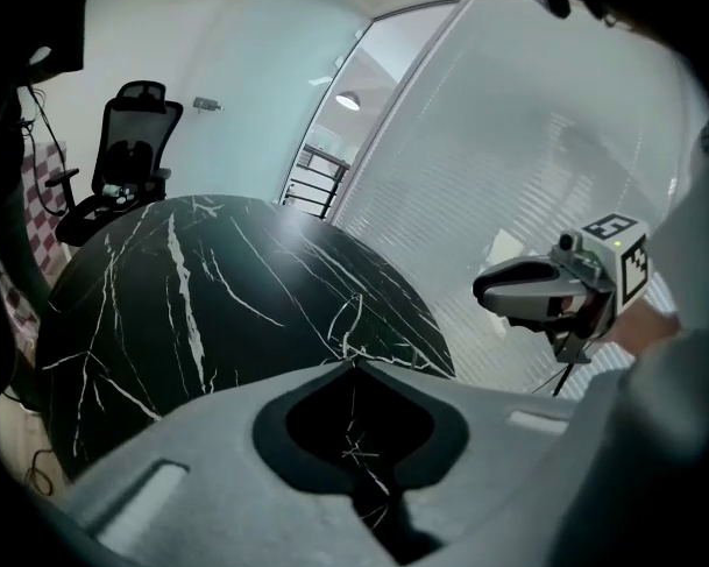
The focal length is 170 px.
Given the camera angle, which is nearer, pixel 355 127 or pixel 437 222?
pixel 437 222

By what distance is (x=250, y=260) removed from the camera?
0.309m

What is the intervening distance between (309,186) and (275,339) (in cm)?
214.9

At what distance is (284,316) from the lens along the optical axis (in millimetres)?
260

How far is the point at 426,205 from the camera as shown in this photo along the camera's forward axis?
1.909ft

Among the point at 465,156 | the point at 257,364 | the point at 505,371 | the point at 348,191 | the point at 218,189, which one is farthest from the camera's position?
the point at 218,189

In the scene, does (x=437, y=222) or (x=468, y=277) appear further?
(x=437, y=222)

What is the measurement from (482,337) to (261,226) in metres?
0.715

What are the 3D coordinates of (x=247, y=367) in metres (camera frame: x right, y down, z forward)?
(-0.126, 0.100, 0.178)

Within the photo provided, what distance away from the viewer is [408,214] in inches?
24.96

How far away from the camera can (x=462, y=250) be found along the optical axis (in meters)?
0.510

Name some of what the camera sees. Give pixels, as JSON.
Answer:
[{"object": "black office chair", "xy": [135, 136]}]

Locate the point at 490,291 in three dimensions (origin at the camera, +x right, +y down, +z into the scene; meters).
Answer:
(0.126, 0.008, 0.139)

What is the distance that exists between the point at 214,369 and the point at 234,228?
0.321m

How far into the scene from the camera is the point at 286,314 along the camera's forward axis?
0.866 feet

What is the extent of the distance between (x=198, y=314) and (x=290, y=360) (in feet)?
0.452

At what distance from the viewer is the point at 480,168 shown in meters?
0.439

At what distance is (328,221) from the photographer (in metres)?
0.945
